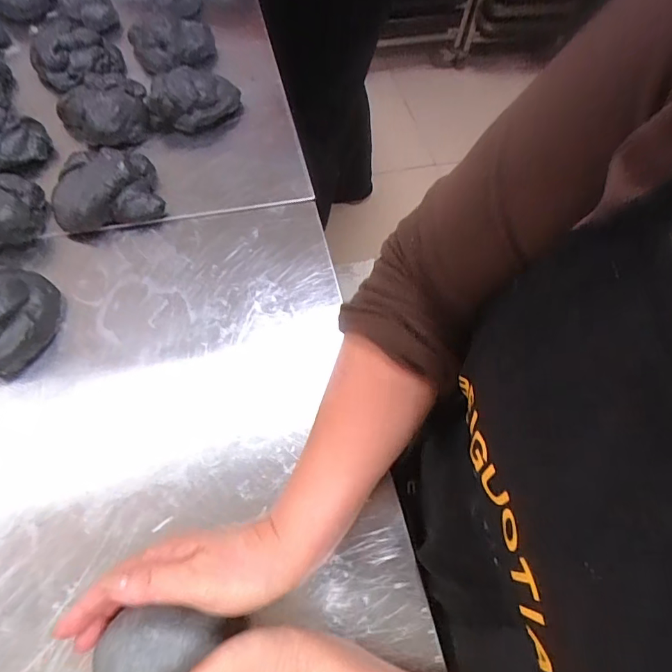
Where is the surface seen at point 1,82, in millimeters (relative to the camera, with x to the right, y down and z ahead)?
(-399, -303, 574)

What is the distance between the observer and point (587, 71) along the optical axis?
25.6cm

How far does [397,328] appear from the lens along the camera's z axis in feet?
0.978

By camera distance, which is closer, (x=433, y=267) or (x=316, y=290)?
(x=433, y=267)

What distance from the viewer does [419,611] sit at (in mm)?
340

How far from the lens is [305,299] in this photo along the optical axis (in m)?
0.463

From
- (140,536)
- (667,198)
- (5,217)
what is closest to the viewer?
(667,198)

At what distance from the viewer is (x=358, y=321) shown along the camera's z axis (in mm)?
309

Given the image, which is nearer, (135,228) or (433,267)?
(433,267)

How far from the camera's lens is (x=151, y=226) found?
0.485m

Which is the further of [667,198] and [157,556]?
[157,556]

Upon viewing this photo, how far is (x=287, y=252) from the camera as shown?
1.580 feet

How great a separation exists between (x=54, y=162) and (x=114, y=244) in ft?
0.482

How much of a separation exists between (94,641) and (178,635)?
61 millimetres

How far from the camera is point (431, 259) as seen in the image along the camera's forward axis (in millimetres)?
291

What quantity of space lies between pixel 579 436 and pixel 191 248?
0.397m

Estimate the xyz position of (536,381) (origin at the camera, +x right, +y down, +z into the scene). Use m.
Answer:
(0.083, 0.019, 0.197)

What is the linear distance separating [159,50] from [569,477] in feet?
2.134

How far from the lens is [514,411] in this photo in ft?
0.680

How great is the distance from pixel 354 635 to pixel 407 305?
228mm

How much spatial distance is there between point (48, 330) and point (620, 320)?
427 millimetres

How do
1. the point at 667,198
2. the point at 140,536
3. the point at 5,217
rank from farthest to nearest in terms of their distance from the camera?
1. the point at 5,217
2. the point at 140,536
3. the point at 667,198

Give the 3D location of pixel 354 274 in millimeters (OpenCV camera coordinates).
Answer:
(61, -204, 1585)
